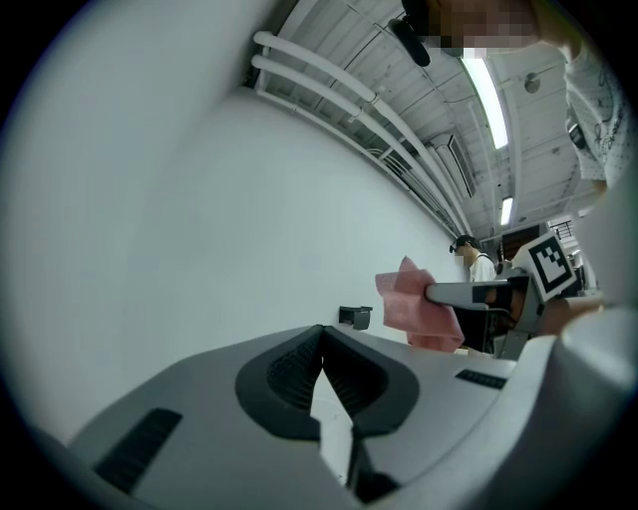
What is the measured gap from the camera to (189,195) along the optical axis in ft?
1.706

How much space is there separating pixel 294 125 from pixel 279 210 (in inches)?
30.64

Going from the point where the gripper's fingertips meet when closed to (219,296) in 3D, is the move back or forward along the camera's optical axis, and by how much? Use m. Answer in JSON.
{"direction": "forward", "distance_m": 0.423}

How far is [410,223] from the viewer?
1.546 meters

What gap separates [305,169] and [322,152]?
27.6cm

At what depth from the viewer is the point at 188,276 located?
479 millimetres

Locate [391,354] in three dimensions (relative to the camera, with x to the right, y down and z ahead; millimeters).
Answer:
(35, 50, 63)

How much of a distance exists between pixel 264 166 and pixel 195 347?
0.931 metres

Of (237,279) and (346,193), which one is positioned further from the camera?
(346,193)

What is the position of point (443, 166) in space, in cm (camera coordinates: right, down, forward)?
(134.3, -96.1, 126.0)

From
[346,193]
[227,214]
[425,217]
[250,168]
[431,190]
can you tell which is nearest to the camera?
[227,214]

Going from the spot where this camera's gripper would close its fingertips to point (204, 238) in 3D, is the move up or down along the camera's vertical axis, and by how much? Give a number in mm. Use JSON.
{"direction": "up", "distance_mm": 116}

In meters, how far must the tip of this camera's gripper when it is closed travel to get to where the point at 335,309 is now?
0.755

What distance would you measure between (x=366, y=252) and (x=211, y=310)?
957 mm

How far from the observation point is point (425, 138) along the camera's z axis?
3.871ft

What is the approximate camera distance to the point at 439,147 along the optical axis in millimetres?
1109

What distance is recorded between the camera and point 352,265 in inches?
37.17

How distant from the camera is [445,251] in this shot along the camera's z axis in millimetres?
2121

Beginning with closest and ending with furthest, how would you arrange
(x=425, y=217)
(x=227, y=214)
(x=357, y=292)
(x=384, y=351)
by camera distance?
(x=384, y=351) < (x=227, y=214) < (x=357, y=292) < (x=425, y=217)

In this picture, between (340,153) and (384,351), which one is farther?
(340,153)

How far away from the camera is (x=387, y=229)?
1257 millimetres

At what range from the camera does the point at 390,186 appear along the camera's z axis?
1.469 metres

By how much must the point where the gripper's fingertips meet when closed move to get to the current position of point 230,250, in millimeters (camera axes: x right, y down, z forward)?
(-399, -66, 481)

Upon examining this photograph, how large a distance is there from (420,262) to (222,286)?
1.793 m

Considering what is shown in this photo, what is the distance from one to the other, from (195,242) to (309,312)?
611 millimetres

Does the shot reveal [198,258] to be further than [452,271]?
No

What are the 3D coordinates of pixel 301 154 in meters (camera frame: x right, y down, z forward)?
(-0.135, -0.666, 0.905)
